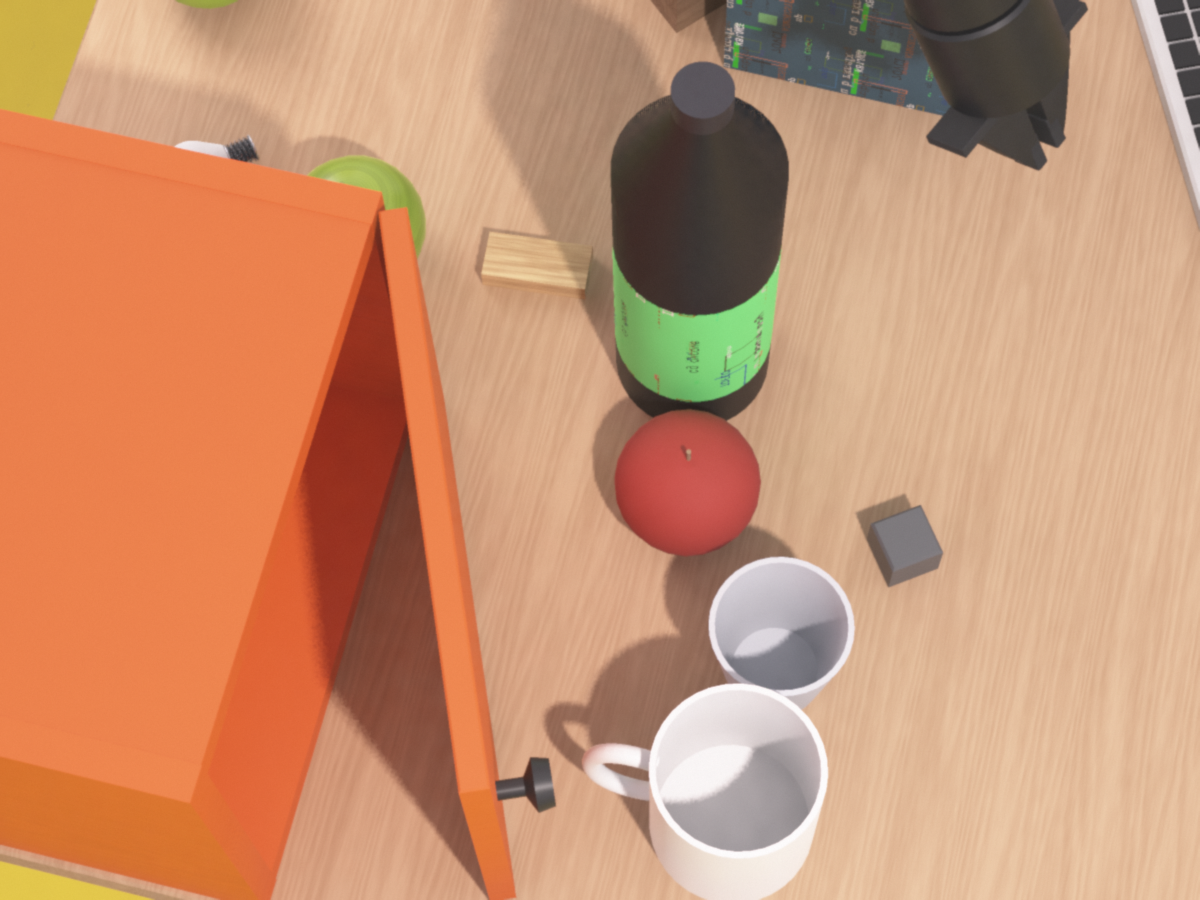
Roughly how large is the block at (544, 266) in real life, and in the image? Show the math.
Actual span ≈ 6.2 cm
Opposite edges: (484, 258), (589, 272)
Span in pixels = √((589 - 484)² + (272 - 258)²) = 106 px
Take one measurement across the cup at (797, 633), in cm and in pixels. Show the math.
Actual span ≈ 7.5 cm
Opposite edges: (713, 603), (849, 652)
Span in pixels = √((849 - 713)² + (652 - 603)²) = 145 px
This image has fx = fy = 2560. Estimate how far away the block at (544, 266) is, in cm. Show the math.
Depth = focal length · actual span / span in pixels = 2560 · 6.2 / 106 = 149.7 cm
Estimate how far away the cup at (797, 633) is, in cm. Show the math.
Depth = focal length · actual span / span in pixels = 2560 · 7.5 / 145 = 132.4 cm
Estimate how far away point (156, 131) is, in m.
1.531
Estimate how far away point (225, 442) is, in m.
1.193
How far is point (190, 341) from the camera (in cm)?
121.3
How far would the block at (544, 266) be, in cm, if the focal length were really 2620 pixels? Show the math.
Depth = focal length · actual span / span in pixels = 2620 · 6.2 / 106 = 153.2 cm
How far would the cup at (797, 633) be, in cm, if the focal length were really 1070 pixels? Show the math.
Depth = focal length · actual span / span in pixels = 1070 · 7.5 / 145 = 55.3 cm
